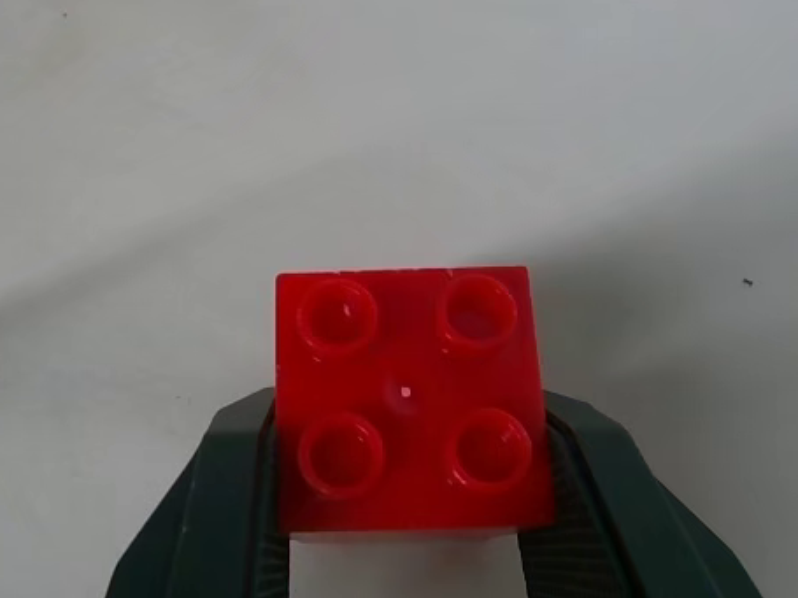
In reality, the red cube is 30 millimetres wide.
